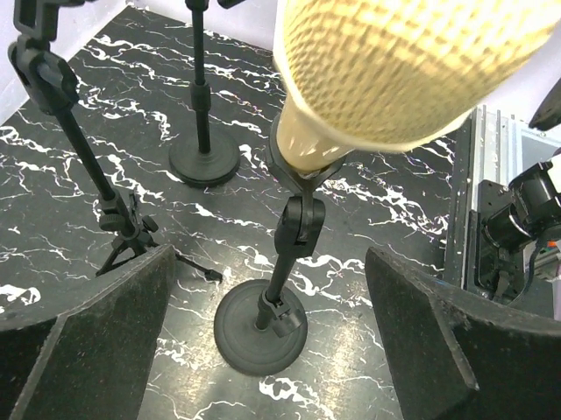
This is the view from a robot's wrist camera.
- Which way should the tripod stand @ 49,80 slide to reach the farther side edge of the photo, left or right?
- right
- Scanning the photo from its left edge to its right, does the centre come after or before the tripod stand @ 49,80?
- after
